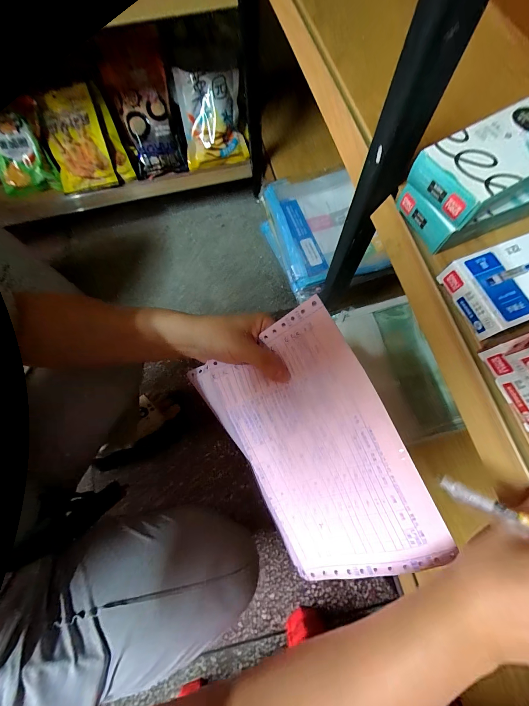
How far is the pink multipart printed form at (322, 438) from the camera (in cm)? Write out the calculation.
Opposite edges: (263, 332), (400, 575)
Physical size ≈ 26.0 cm
Apparent size = √((400 - 263)² + (575 - 332)²) = 279 px
Focal length ≈ 280 px
Depth = focal length · physical size / apparent size = 280 · 26.0 / 279 = 26.1 cm
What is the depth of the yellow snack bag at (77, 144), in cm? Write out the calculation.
Opposite edges: (60, 88), (94, 190)
Physical size ≈ 27.7 cm
Apparent size = √((94 - 60)² + (190 - 88)²) = 108 px
Depth = focal length · physical size / apparent size = 280 · 27.7 / 108 = 71.8 cm
